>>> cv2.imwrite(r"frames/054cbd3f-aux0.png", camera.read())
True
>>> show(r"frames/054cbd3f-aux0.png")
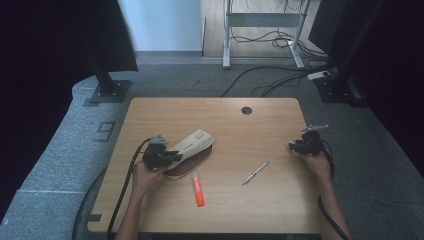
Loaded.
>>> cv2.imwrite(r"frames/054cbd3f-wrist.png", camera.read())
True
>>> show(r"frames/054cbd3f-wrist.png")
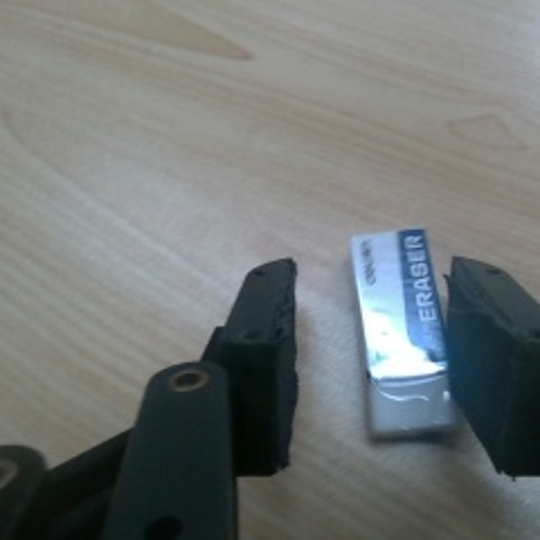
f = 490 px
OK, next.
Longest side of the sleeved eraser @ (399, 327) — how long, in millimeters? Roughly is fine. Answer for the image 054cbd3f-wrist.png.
about 43 millimetres
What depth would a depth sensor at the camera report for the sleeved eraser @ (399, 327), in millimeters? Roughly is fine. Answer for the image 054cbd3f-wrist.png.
about 92 millimetres
